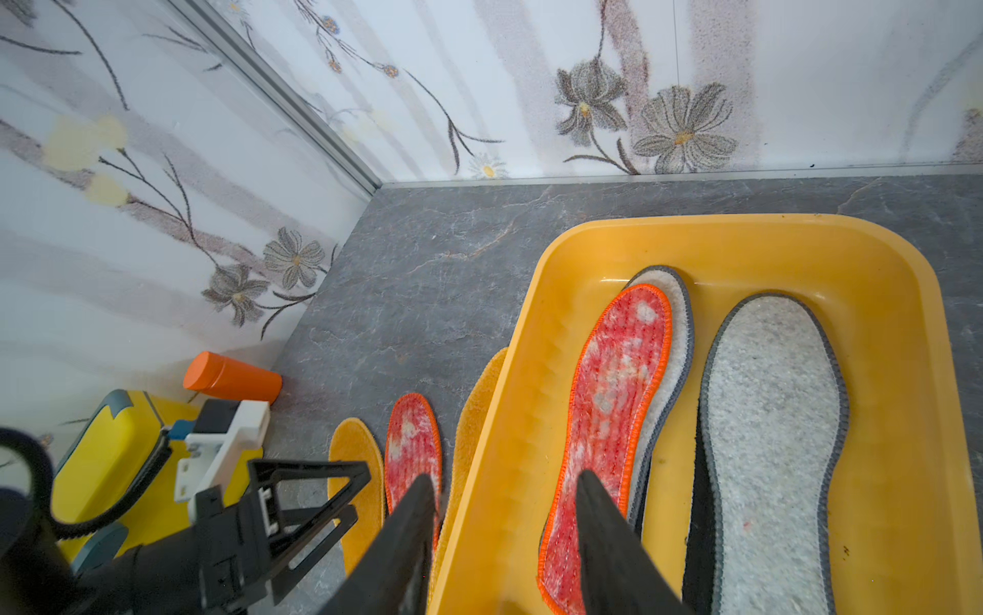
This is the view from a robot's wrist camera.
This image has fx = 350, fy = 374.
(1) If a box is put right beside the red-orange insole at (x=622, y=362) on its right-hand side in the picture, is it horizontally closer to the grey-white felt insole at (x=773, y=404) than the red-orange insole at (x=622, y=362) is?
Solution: yes
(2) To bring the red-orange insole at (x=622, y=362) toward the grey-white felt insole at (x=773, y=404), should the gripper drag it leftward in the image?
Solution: no
